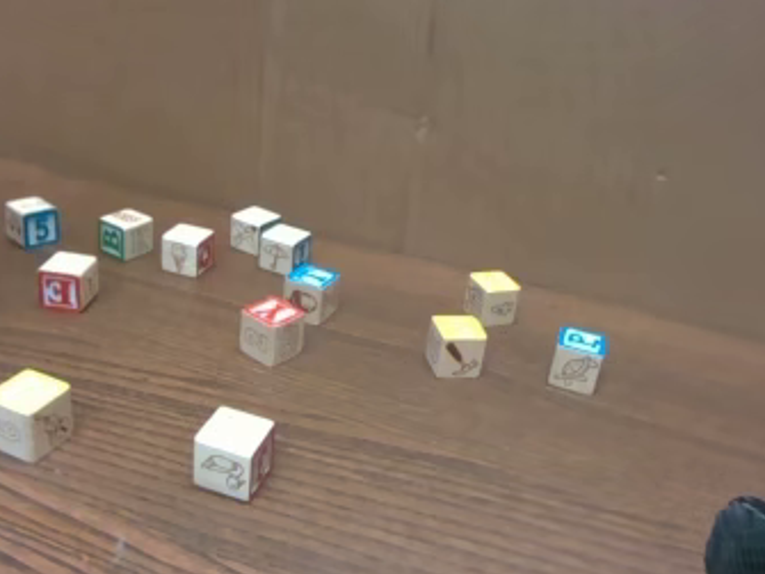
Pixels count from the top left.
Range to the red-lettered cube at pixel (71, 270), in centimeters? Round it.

49 centimeters.

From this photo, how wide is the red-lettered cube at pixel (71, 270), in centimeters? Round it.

I'd estimate 4 centimeters.

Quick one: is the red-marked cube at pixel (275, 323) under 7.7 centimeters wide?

Yes

